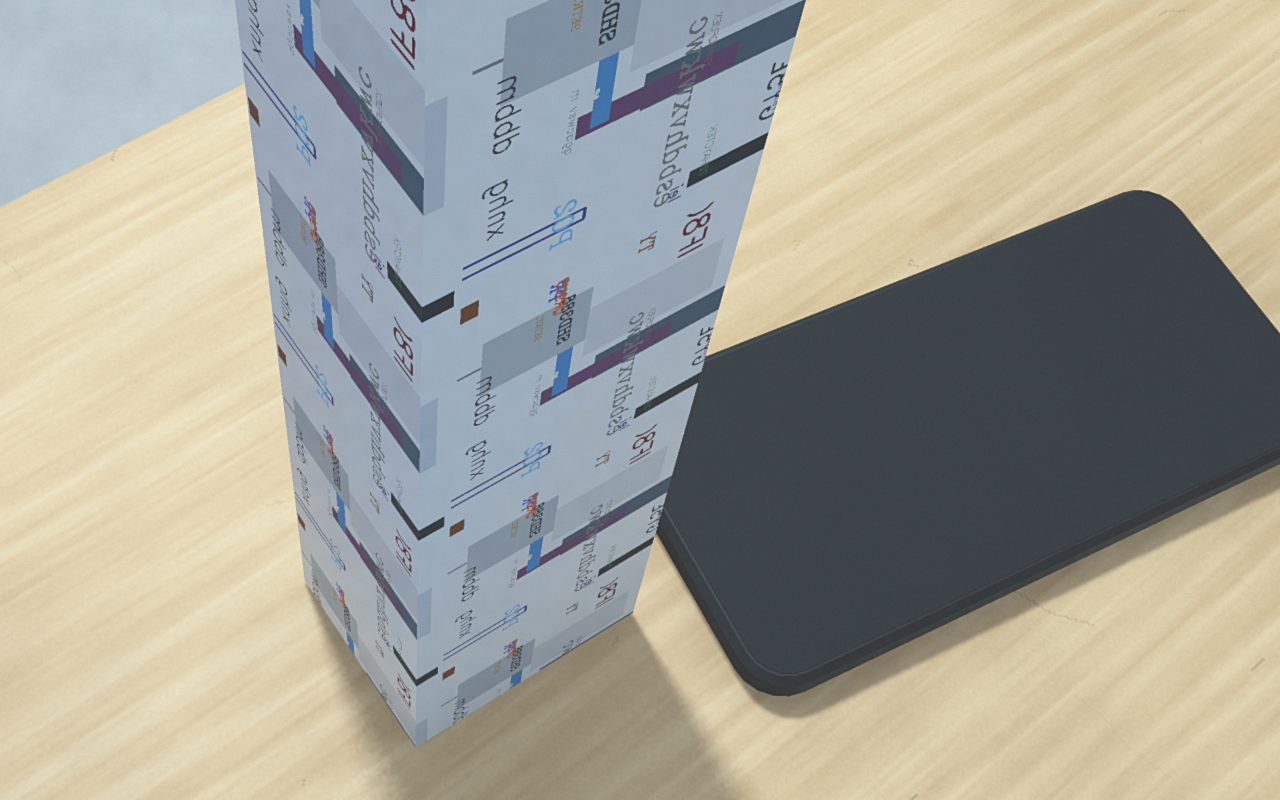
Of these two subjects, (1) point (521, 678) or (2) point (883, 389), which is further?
(2) point (883, 389)

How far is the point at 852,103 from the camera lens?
0.405 meters

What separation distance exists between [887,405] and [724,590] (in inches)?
2.22

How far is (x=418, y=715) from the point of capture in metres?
0.298

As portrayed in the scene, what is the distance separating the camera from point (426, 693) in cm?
29.2

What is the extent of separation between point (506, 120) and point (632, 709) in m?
0.175

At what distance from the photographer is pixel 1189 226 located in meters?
0.387

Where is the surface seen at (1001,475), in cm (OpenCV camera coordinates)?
(7.4, 1.5, 34.7)

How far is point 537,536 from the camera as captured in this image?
266 mm

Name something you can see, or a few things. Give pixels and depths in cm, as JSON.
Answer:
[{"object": "phone", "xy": [964, 436], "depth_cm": 35.1}]

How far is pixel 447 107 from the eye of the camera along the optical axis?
0.162 meters

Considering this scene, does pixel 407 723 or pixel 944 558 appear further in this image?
pixel 944 558

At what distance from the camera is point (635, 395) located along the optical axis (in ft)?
0.806

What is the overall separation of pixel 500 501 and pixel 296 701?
0.091 m

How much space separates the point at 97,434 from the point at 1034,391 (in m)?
0.192

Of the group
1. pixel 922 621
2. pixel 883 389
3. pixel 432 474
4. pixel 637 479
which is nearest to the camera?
pixel 432 474

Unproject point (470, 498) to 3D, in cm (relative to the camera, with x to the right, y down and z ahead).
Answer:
(-2.4, 1.4, 23.8)

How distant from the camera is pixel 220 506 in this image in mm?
332
